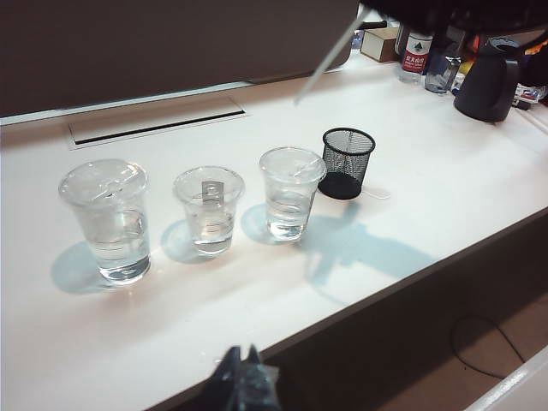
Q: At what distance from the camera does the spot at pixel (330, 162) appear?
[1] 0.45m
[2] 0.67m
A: 2
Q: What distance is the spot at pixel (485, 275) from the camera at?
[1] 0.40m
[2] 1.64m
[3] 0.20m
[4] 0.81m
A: 2
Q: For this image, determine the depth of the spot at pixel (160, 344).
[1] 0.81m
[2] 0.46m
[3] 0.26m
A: 2
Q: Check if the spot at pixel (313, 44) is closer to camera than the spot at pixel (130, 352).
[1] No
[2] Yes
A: 1
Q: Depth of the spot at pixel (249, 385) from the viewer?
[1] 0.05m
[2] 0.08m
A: 2
